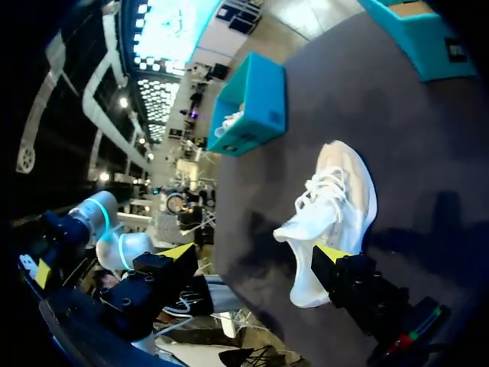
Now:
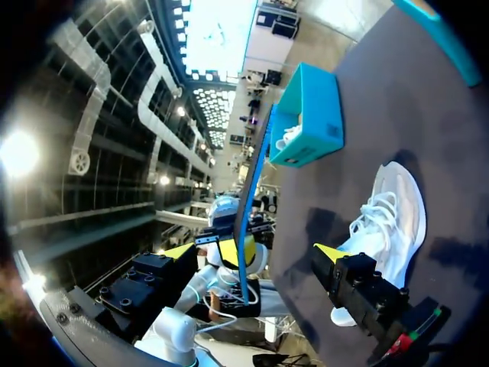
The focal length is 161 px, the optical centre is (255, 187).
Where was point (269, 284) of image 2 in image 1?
[216, 278]
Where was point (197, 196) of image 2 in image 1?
[136, 193]
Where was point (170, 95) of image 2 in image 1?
[114, 85]
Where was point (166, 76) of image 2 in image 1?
[115, 64]
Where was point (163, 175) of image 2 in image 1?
[102, 171]
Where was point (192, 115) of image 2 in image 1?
[134, 106]
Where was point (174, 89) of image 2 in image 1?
[120, 78]
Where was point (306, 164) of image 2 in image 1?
[245, 152]
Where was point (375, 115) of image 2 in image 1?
[320, 103]
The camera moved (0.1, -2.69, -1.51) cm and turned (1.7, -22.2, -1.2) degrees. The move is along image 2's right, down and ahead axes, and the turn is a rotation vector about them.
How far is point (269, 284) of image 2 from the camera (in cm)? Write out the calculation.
Same point in image 1: (216, 278)
Lens distortion: too large to triangulate
Estimated depth ≈ 116.5 cm
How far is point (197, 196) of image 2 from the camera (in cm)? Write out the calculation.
Same point in image 1: (136, 193)
Lens distortion: too large to triangulate
Estimated depth ≈ 695.6 cm
